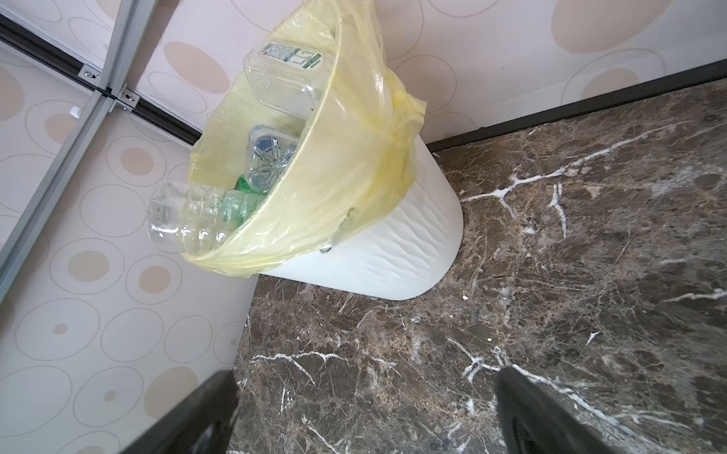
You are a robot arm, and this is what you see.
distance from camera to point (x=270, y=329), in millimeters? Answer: ~622 mm.
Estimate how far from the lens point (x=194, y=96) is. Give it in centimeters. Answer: ~56.2 cm.
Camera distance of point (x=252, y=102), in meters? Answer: ~0.372 m.
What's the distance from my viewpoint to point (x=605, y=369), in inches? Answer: ~10.3 in.
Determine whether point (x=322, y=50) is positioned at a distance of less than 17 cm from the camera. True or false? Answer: False.
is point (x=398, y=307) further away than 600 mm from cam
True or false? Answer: False.
